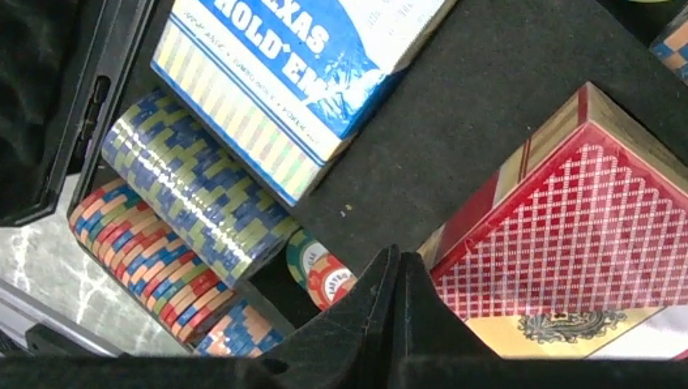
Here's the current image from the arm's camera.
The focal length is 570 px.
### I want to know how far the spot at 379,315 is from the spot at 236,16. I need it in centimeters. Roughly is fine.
Approximately 10 centimeters.

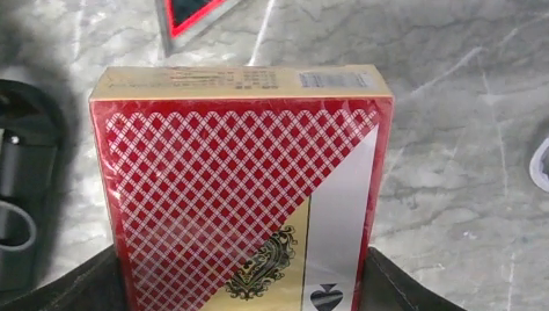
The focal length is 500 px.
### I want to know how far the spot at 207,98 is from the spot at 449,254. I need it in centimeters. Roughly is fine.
Approximately 18 centimeters.

